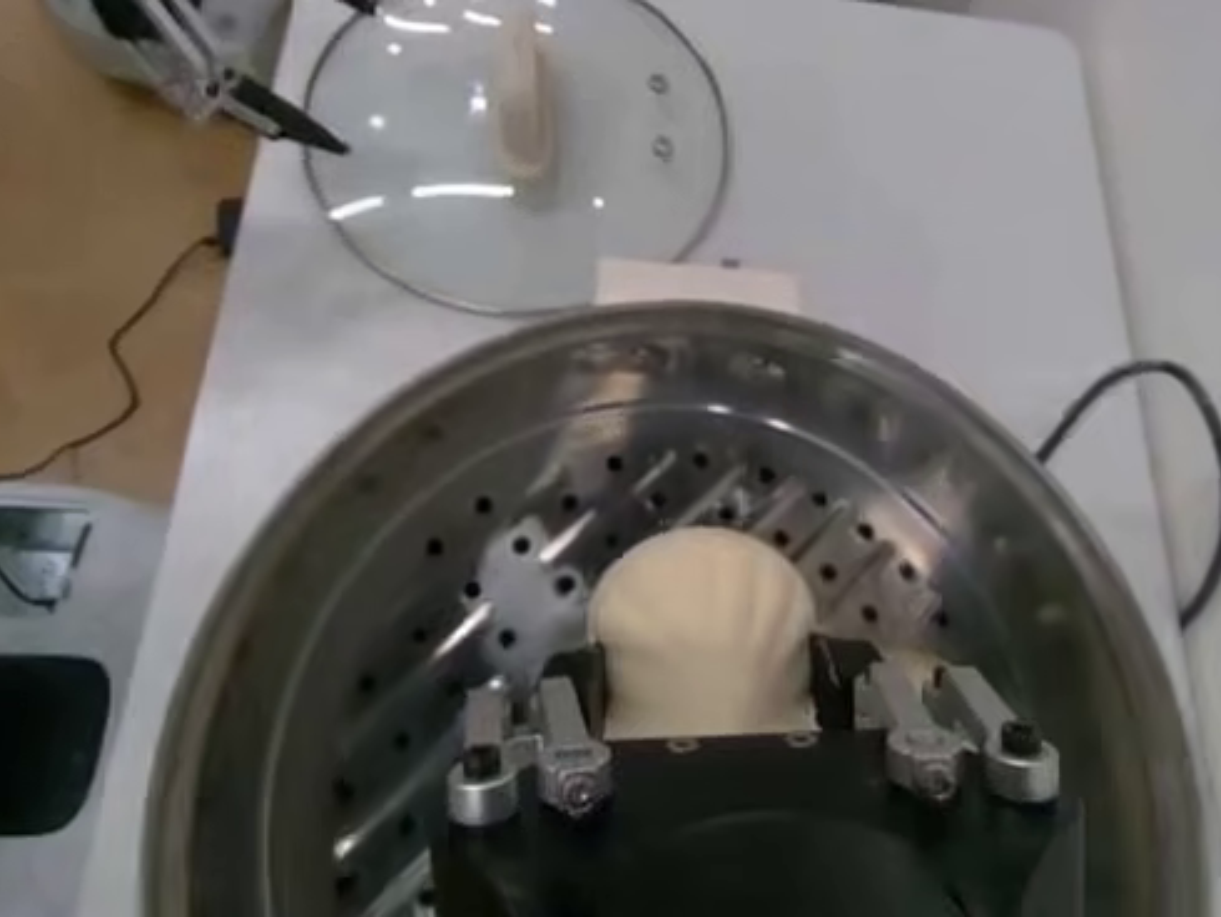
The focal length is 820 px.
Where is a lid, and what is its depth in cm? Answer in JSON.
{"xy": [527, 113], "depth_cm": 52.4}
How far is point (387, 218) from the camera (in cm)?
50.9
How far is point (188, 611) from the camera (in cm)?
42.8
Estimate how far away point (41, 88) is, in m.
1.361
